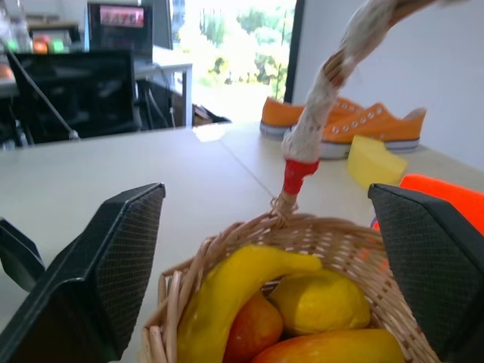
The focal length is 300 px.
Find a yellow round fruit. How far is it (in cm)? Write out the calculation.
Position in the image: (322, 301)
Endpoints: (316, 274), (323, 330)
Apparent span = sqrt((323 - 316)^2 + (330 - 274)^2) = 56 px
Real span: about 3.8 cm
Depth = focal length * real span / apparent span = 300 * 3.8 / 56 = 20.4 cm
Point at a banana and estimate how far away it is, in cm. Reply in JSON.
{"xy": [242, 283], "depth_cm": 18.8}
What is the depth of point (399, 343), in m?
0.21
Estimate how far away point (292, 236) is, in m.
0.23
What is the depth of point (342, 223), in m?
0.23
